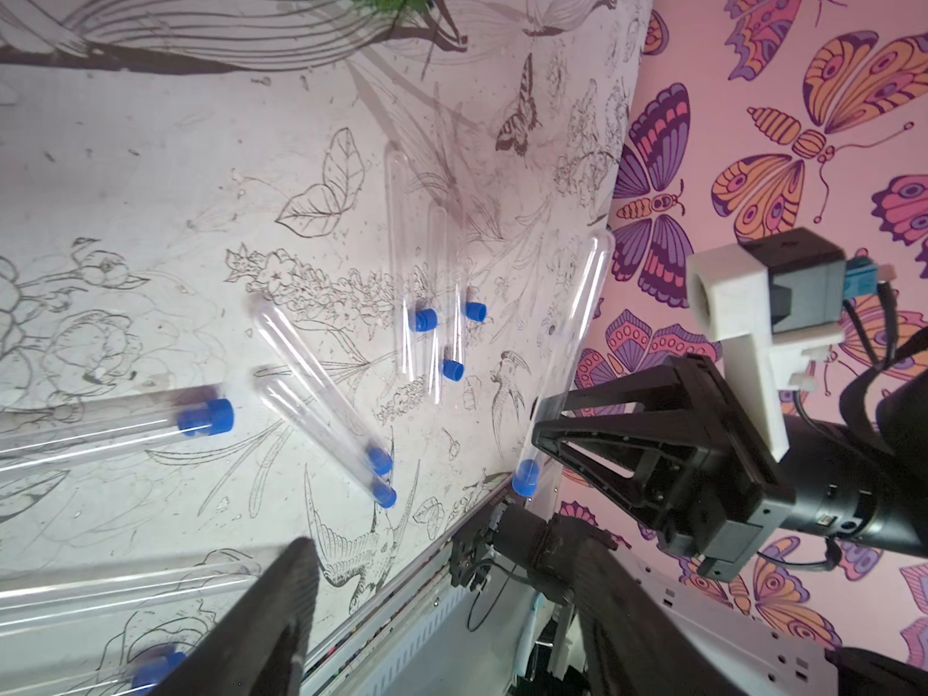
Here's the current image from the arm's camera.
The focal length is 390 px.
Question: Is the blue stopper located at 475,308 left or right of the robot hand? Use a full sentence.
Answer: Relative to the end effector, the blue stopper located at 475,308 falls on the right.

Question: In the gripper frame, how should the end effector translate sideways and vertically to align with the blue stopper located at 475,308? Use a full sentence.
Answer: The alignment correction needed for the blue stopper located at 475,308 in the gripper's frame is 0.9in to the right and 1.8in down.

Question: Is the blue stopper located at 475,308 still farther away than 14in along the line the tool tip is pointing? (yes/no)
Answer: No

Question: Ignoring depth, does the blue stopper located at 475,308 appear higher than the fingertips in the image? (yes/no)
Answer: Yes.

